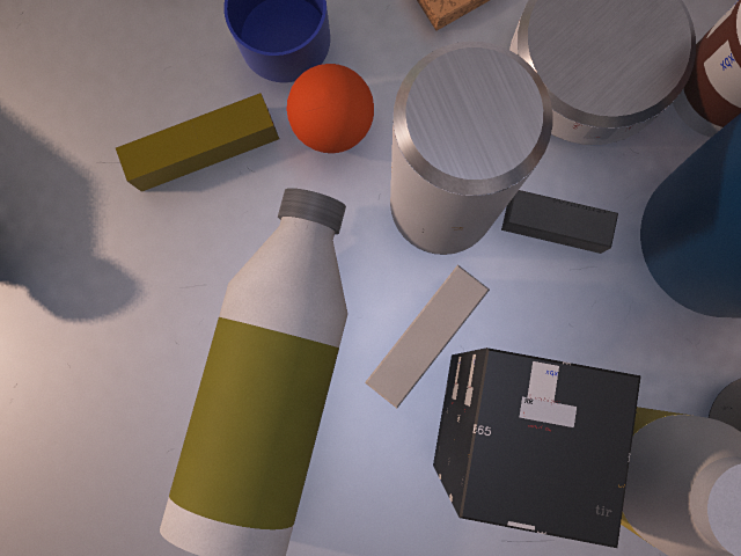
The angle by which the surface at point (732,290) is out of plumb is 2°.
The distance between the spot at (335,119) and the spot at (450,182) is 11.7 cm.
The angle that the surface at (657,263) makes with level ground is 86°.
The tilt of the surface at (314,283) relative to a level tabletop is 39°.
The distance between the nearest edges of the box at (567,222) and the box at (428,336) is 3.5 cm.
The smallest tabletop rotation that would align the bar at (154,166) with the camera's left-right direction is 21°.
